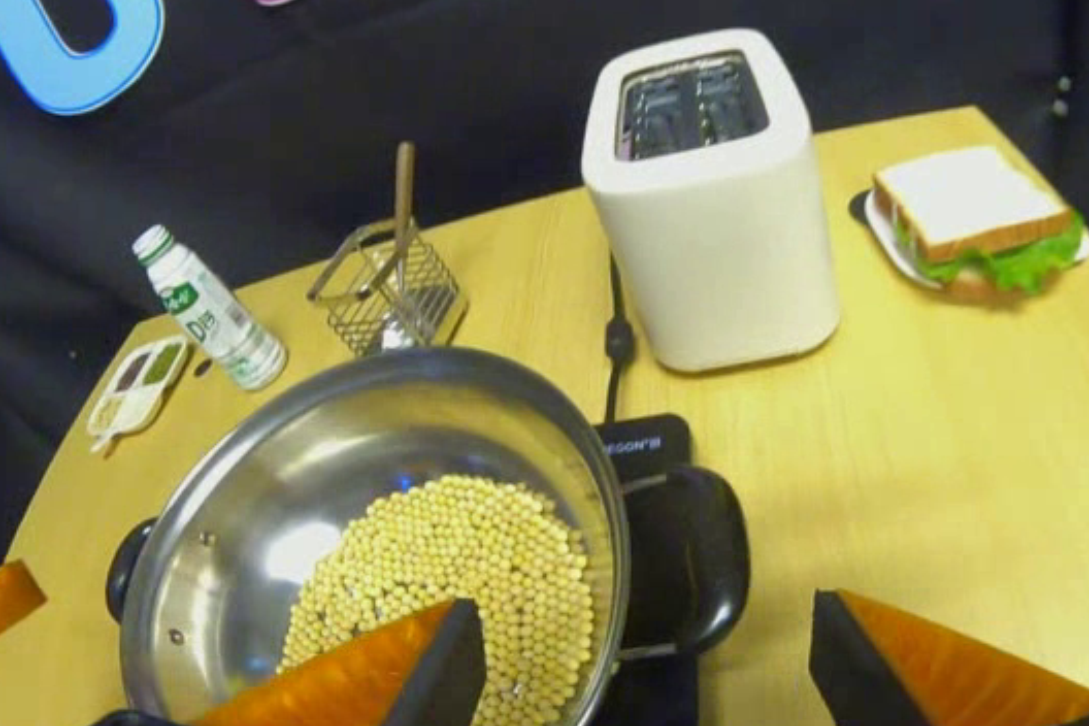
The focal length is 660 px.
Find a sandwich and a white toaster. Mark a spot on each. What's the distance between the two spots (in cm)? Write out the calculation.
Sandwich: pixel (986, 232), depth ≈ 35.7 cm
White toaster: pixel (702, 139), depth ≈ 34.0 cm
Offset across the image ≈ 18.3 cm
Depth offset = 35.7 - 34.0 = 1.7 cm
Distance = √(offset across the image² + depth offset²) = √(18.3² + 1.7²) = 18.4 cm
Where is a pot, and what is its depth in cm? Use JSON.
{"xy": [409, 417], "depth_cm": 29.3}
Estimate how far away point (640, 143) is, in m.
0.357
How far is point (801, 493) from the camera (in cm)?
33.5
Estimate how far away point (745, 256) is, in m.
0.346
